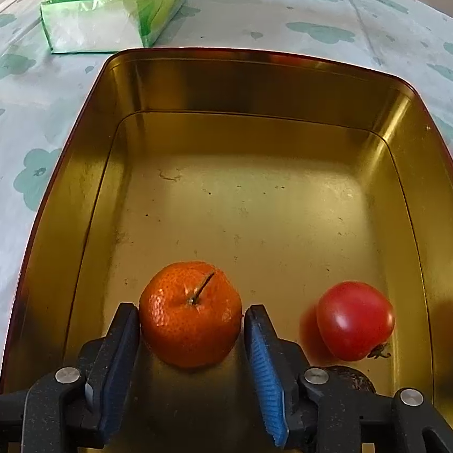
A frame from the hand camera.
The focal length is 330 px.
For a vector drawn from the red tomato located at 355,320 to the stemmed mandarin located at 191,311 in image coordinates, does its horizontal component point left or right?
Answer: left
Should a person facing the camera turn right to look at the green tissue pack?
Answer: yes
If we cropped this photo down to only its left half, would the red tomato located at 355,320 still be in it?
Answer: no
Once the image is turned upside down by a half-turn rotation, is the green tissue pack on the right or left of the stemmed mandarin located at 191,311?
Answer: right
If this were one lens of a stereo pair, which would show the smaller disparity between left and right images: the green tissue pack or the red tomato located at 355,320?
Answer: the green tissue pack
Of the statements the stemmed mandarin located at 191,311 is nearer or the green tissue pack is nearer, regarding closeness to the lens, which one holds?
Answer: the stemmed mandarin is nearer
